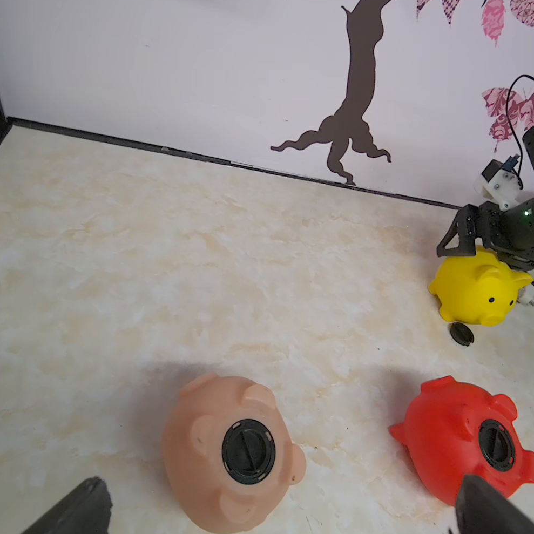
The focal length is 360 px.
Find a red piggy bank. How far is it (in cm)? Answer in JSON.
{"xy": [456, 432], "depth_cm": 34.0}
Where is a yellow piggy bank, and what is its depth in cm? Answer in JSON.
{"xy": [474, 285], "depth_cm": 52.3}
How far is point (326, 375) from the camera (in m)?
0.449
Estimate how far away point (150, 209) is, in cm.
54.3
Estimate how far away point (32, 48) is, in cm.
53.3
